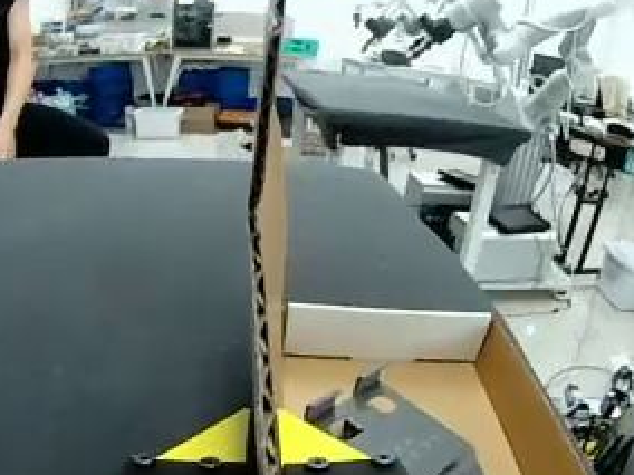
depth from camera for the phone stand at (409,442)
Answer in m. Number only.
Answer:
0.218
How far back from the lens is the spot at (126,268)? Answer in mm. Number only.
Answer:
380
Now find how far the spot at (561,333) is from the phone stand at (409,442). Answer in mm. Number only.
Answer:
1820
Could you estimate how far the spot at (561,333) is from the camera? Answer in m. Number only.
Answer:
1.733
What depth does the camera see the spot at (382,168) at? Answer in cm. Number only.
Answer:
147.9
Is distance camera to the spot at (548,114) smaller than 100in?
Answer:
Yes
